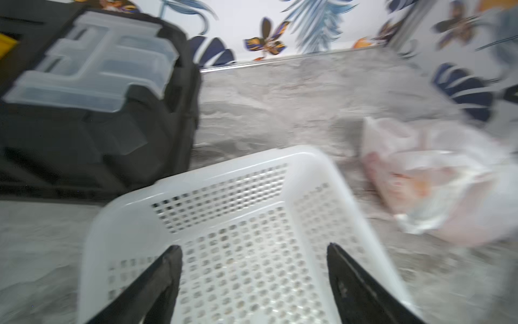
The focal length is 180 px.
The forward distance from the fingertips along the gripper's axis to the white perforated basket at <254, 214> is 6.0 inches.
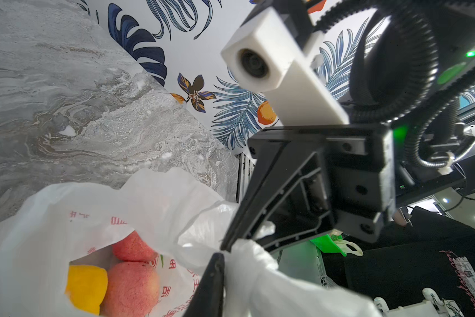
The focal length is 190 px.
The forward distance from the fingertips along the gripper's axis to the yellow fruit at <86, 287> is 2.8 inches.
